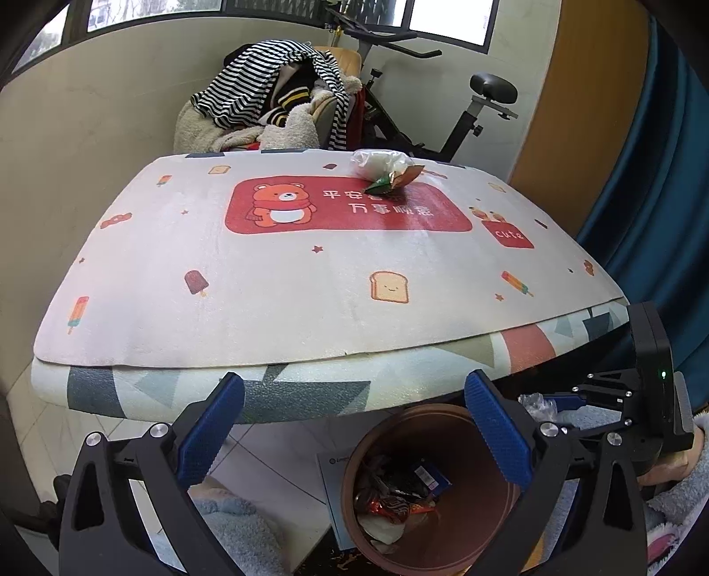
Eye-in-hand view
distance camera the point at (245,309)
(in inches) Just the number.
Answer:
9.3
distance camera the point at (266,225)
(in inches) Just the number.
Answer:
13.0
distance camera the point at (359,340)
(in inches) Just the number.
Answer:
9.1
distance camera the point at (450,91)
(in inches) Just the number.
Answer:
40.0
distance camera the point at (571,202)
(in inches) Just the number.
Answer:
23.7
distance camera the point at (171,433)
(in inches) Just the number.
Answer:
2.5
